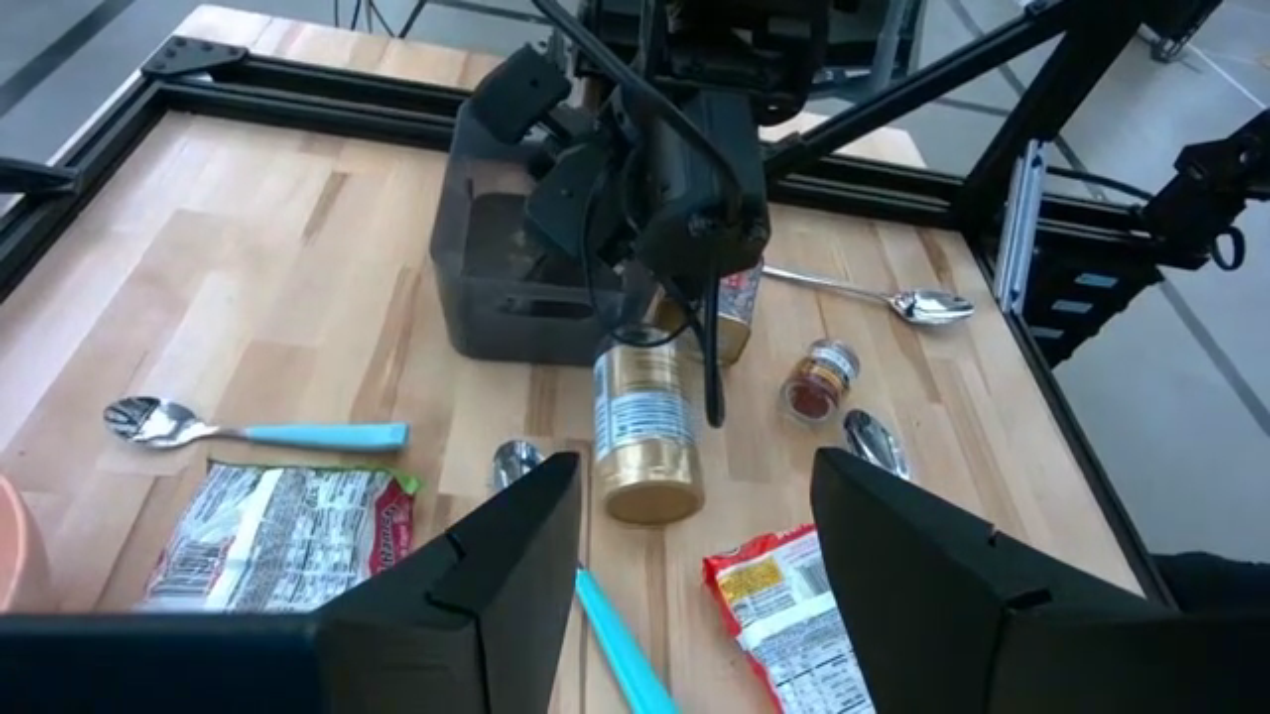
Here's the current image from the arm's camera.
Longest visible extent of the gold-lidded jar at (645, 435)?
Around 10.2 centimetres
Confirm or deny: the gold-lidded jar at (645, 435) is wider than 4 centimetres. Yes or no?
Yes
